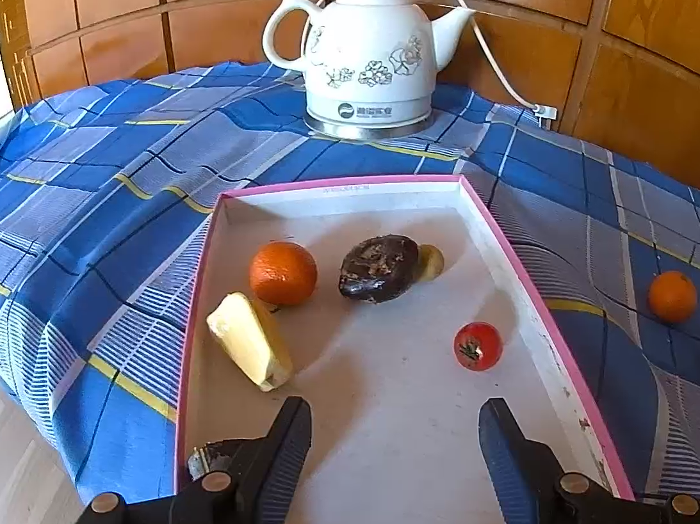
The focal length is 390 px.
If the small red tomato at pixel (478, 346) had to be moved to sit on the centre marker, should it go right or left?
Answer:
Left
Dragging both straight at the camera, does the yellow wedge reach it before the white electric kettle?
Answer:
Yes
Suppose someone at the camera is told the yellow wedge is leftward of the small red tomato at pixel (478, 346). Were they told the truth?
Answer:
Yes
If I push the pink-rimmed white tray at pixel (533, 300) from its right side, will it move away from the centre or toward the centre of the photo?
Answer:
Toward the centre
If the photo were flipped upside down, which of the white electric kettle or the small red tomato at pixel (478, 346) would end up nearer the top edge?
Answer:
The small red tomato
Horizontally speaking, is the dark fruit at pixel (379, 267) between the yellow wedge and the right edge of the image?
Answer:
Yes
